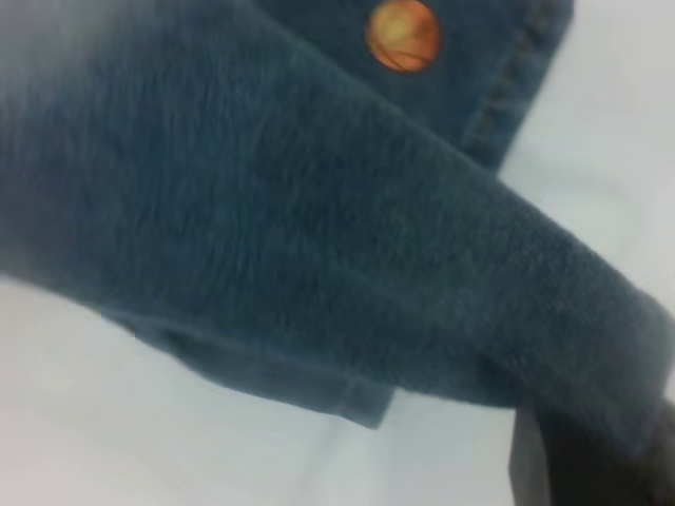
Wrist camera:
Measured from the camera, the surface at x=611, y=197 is 292 millimeters away.
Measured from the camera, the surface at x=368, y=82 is 267 millimeters away.
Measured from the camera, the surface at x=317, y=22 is 266 millimeters away.
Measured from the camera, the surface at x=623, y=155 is 292 millimeters away.
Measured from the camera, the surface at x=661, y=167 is 294 millimeters away.
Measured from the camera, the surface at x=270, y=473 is 283 millimeters away.
